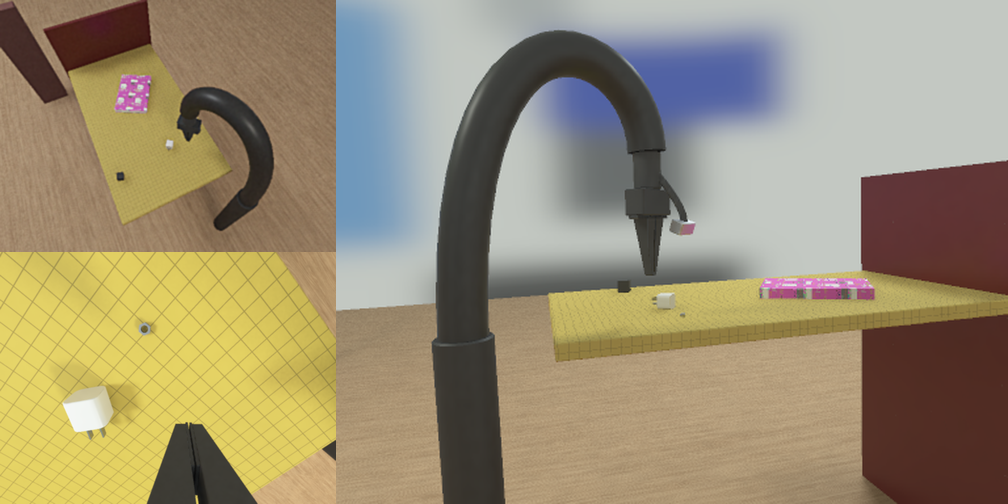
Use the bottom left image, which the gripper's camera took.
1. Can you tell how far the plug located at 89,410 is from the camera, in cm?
14.4cm
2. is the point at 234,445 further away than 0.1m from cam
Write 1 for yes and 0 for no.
1
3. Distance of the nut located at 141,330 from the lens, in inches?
5.8in
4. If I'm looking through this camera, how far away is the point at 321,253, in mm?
691mm
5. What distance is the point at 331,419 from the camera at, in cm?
18.8cm
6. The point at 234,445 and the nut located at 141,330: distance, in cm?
16.4cm
